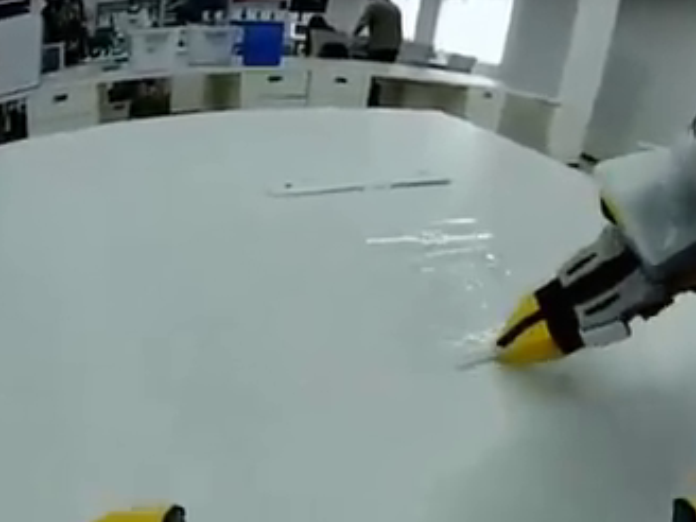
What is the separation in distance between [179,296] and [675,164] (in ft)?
1.24

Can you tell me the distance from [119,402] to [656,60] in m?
5.28

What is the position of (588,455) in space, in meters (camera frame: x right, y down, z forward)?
(0.156, 0.127, 0.244)

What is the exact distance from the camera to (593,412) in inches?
11.03

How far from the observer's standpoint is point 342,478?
0.23 meters

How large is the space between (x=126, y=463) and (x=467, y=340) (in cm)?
26.9

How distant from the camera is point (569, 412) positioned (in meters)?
0.28

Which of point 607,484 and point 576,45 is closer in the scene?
point 607,484

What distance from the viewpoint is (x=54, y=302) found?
0.34 metres

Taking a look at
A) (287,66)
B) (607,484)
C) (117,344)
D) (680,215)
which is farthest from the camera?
(287,66)

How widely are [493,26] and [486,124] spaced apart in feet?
9.55

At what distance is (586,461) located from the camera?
0.786ft

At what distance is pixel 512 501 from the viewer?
0.707 ft

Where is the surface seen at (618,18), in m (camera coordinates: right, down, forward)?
(2.899, -2.892, 3.892)

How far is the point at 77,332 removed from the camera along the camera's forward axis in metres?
0.32

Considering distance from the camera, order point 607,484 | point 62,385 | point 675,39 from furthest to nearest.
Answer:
1. point 675,39
2. point 62,385
3. point 607,484

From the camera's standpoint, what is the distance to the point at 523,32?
3899 millimetres

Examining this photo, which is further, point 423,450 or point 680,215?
point 423,450

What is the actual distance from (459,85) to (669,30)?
291.5cm

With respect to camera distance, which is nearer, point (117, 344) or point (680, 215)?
point (680, 215)

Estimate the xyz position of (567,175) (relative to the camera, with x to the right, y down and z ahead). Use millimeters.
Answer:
(479, -201, 903)

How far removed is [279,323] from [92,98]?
81.82 inches

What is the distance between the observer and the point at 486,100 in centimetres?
303.6
